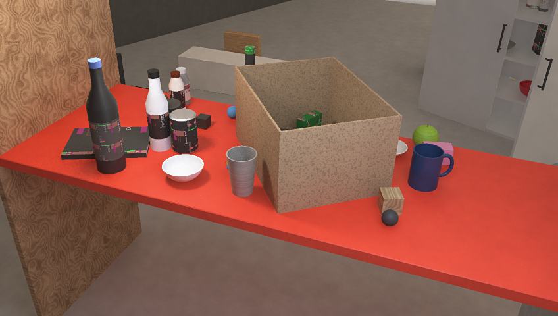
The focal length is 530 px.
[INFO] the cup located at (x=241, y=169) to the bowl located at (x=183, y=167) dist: 0.22 meters
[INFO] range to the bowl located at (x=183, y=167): 1.40 meters
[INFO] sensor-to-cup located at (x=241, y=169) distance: 1.25 meters
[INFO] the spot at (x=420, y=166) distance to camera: 1.31 meters
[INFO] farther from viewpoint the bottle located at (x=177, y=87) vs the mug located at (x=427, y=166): the bottle
